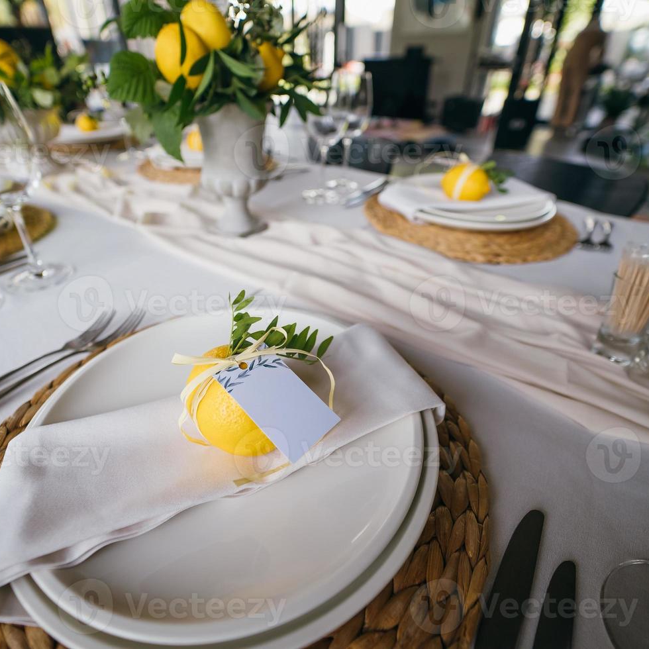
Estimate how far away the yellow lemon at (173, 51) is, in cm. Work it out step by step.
Edges: (186, 27), (186, 87)
Actual size: about 7.9 cm
Apparent size = 87 - 27 = 60 px
Focal length: about 400 px
Distance from the camera = focal length * actual size / apparent size = 400 * 7.9 / 60 = 52.7 cm
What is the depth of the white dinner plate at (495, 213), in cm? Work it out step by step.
Edges: (418, 213), (555, 205)
Actual size: about 23.8 cm
Apparent size = sqrt((555 - 418)^2 + (213 - 205)^2) = 137 px
Distance from the camera = focal length * actual size / apparent size = 400 * 23.8 / 137 = 69.5 cm
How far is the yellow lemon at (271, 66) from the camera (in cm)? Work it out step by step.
Edges: (267, 42), (270, 90)
Actual size: about 7.1 cm
Apparent size = sqrt((270 - 267)^2 + (90 - 42)^2) = 48 px
Distance from the camera = focal length * actual size / apparent size = 400 * 7.1 / 48 = 59.2 cm
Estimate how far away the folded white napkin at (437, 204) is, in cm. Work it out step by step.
Edges: (379, 194), (554, 203)
Actual size: about 32.4 cm
Apparent size = sqrt((554 - 379)^2 + (203 - 194)^2) = 175 px
Distance from the camera = focal length * actual size / apparent size = 400 * 32.4 / 175 = 74.1 cm
